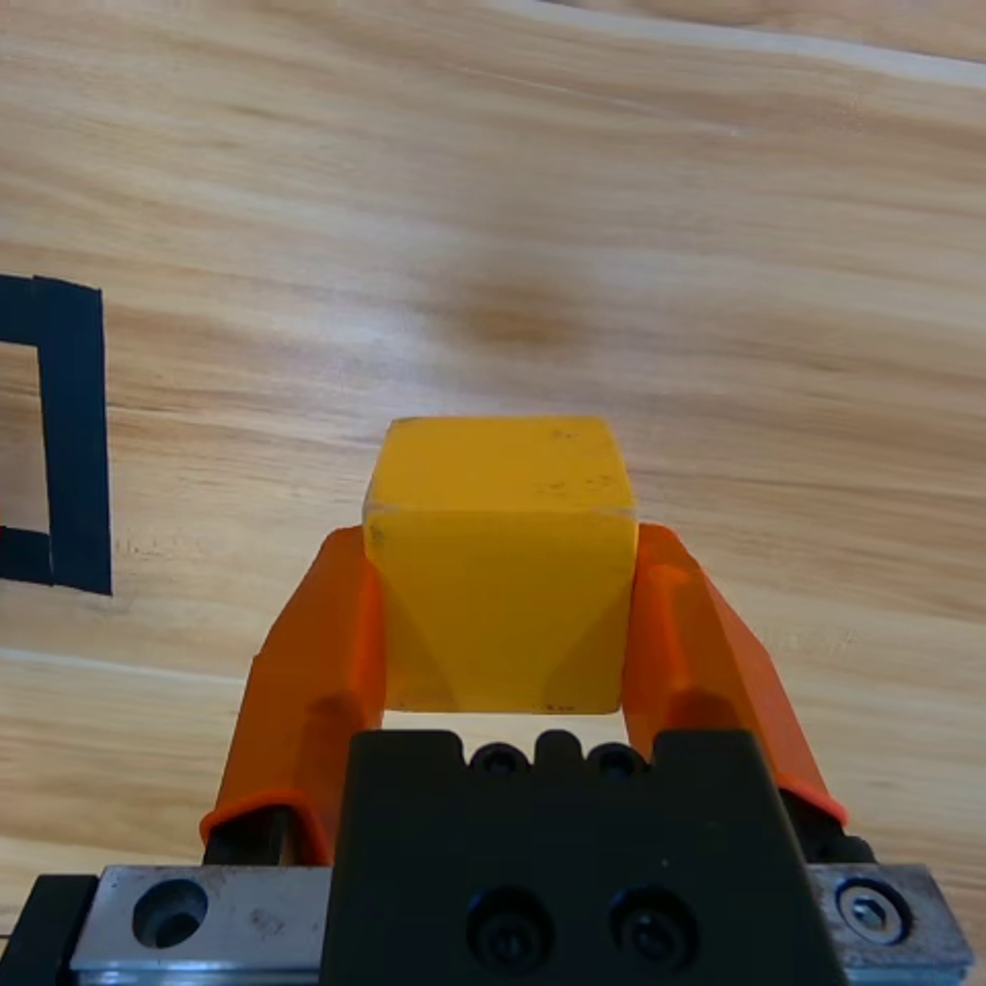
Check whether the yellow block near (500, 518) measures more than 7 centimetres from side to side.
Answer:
No
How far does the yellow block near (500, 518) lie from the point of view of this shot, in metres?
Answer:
Around 0.122 metres
